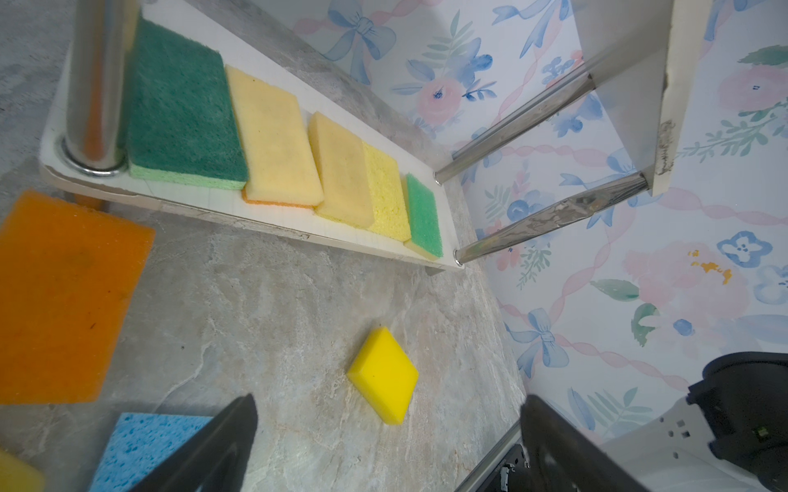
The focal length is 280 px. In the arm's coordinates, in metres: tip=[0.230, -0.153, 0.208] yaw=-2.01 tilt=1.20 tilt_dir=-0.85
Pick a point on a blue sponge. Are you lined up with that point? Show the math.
Blue sponge: pixel (149, 436)
Spot straight below the gripper: (198, 428)
Offset right in the picture ≈ -0.032 m
Offset up in the picture ≈ -0.005 m
Picture right, in the arm's axes = (cos(yaw), sin(yaw)) = (cos(-2.01), sin(-2.01)) = (-0.425, -0.905)
Picture up, in the arm's axes = (-sin(yaw), cos(yaw)) = (0.905, -0.425)
Move = offset right * picture right + offset up * picture up = -0.032 * (-0.425, -0.905) + (-0.005) * (0.905, -0.425) = (0.009, 0.031) m
New position = tip + move = (0.230, -0.153) + (0.009, 0.031) = (0.239, -0.122) m
Length of the move = sqrt(0.009^2 + 0.031^2) = 0.032 m
Lined up (within 0.02 m)? 0.032 >= 0.02, so no
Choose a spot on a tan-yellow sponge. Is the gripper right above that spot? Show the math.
Tan-yellow sponge: pixel (390, 210)
Spot straight below the gripper: (198, 428)
Offset right in the picture ≈ 0.128 m
Offset up in the picture ≈ 0.229 m
Picture right, in the arm's axes = (cos(yaw), sin(yaw)) = (cos(-2.01), sin(-2.01)) = (-0.425, -0.905)
Picture up, in the arm's axes = (-sin(yaw), cos(yaw)) = (0.905, -0.425)
Move = offset right * picture right + offset up * picture up = 0.128 * (-0.425, -0.905) + 0.229 * (0.905, -0.425) = (0.153, -0.213) m
New position = tip + move = (0.230, -0.153) + (0.153, -0.213) = (0.383, -0.366) m
Length of the move = sqrt(0.153^2 + (-0.213)^2) = 0.262 m
Lined up (within 0.02 m)? 0.262 >= 0.02, so no
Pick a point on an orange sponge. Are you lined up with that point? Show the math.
Orange sponge: pixel (72, 251)
Spot straight below the gripper: (198, 428)
Offset right in the picture ≈ -0.111 m
Offset up in the picture ≈ 0.093 m
Picture right, in the arm's axes = (cos(yaw), sin(yaw)) = (cos(-2.01), sin(-2.01)) = (-0.425, -0.905)
Picture up, in the arm's axes = (-sin(yaw), cos(yaw)) = (0.905, -0.425)
Move = offset right * picture right + offset up * picture up = -0.111 * (-0.425, -0.905) + 0.093 * (0.905, -0.425) = (0.131, 0.061) m
New position = tip + move = (0.230, -0.153) + (0.131, 0.061) = (0.361, -0.092) m
Length of the move = sqrt(0.131^2 + 0.061^2) = 0.145 m
Lined up (within 0.02 m)? 0.145 >= 0.02, so no
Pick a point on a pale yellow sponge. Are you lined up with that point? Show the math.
Pale yellow sponge: pixel (337, 149)
Spot straight below the gripper: (198, 428)
Offset right in the picture ≈ 0.035 m
Offset up in the picture ≈ 0.255 m
Picture right, in the arm's axes = (cos(yaw), sin(yaw)) = (cos(-2.01), sin(-2.01)) = (-0.425, -0.905)
Picture up, in the arm's axes = (-sin(yaw), cos(yaw)) = (0.905, -0.425)
Move = offset right * picture right + offset up * picture up = 0.035 * (-0.425, -0.905) + 0.255 * (0.905, -0.425) = (0.216, -0.140) m
New position = tip + move = (0.230, -0.153) + (0.216, -0.140) = (0.446, -0.293) m
Length of the move = sqrt(0.216^2 + (-0.140)^2) = 0.257 m
Lined up (within 0.02 m)? 0.257 >= 0.02, so no
